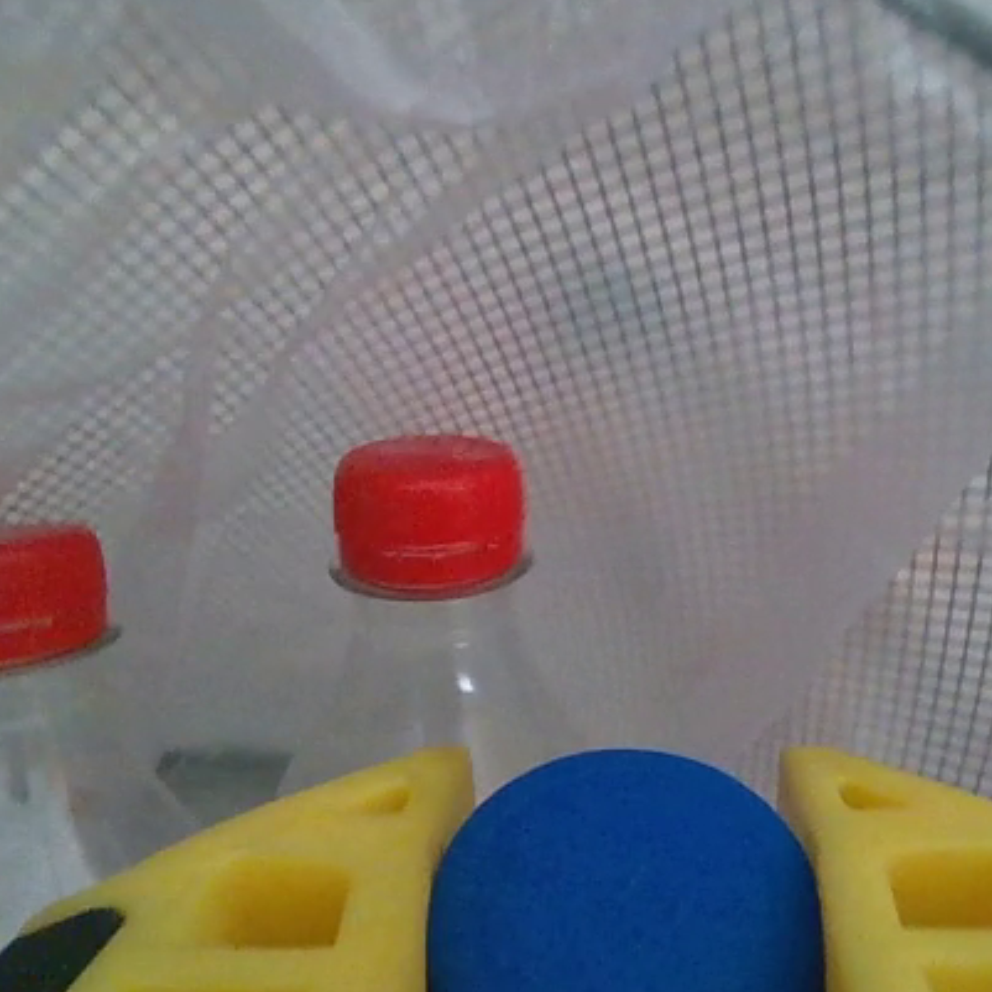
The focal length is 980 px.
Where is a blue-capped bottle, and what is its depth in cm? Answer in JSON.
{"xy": [624, 923], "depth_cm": 5.8}
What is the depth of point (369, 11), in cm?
10.3
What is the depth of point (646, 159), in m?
0.125
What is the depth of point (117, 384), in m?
0.145
